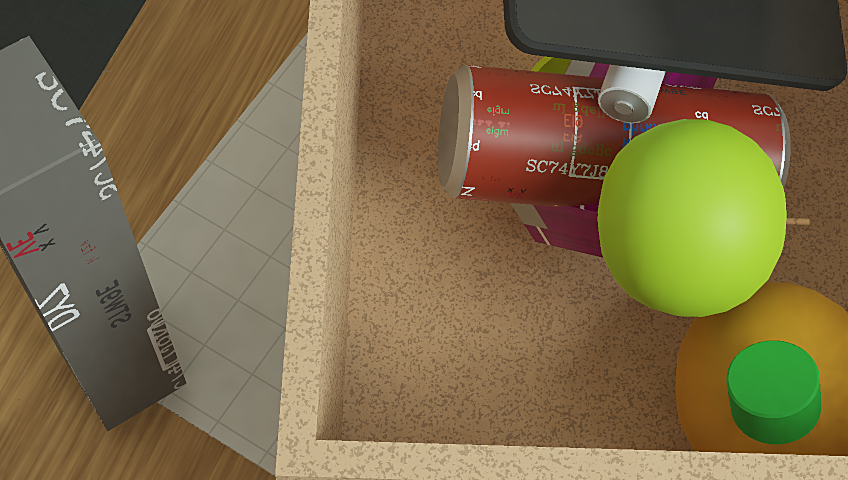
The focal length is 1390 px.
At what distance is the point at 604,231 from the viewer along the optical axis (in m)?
0.50

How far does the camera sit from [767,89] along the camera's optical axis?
0.66 m

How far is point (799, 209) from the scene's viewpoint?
0.63 meters

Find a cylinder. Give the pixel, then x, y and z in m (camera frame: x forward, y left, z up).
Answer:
[774, 392], at (0.482, -0.121, -0.053)

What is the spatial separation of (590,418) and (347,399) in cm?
10.2

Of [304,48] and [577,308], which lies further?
[304,48]

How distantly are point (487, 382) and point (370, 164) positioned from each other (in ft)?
0.38

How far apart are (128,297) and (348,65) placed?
12.1cm

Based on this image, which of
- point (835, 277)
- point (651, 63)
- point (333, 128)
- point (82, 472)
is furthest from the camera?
point (835, 277)

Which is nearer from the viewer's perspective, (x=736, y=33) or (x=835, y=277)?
(x=736, y=33)

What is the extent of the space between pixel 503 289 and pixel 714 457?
0.707 feet

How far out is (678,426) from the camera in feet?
1.91

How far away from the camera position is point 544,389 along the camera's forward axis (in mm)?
589

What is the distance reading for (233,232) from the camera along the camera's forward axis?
2.032ft

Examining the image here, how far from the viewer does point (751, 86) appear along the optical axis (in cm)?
65.9

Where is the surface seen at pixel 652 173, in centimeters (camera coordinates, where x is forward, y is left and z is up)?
(48.4, -7.9, 2.3)

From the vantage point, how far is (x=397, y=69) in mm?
658

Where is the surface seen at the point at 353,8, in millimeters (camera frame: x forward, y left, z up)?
(558, 28, 93)
